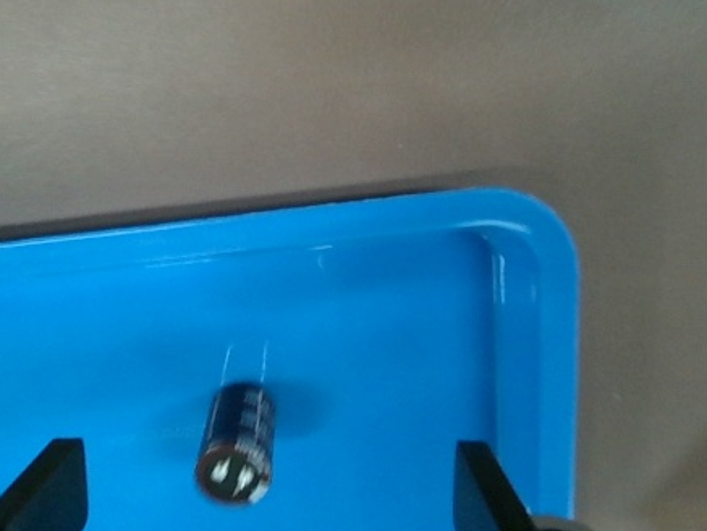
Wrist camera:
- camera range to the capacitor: 0.238 meters
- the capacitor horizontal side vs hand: Left
